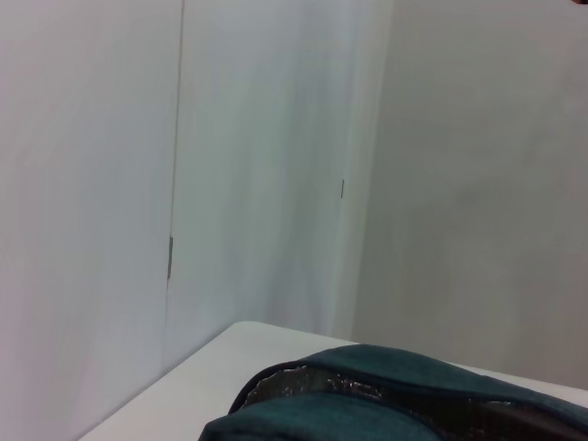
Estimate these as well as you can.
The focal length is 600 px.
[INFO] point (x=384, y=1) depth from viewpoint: 4.6 feet
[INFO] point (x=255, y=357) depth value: 2.3 feet
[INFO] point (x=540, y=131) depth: 4.9 feet
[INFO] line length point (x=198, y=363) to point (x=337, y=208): 2.2 feet
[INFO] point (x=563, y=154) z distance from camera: 4.9 feet
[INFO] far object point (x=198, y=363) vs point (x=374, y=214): Point (x=374, y=214)
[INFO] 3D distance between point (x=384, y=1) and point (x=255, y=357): 3.3 feet
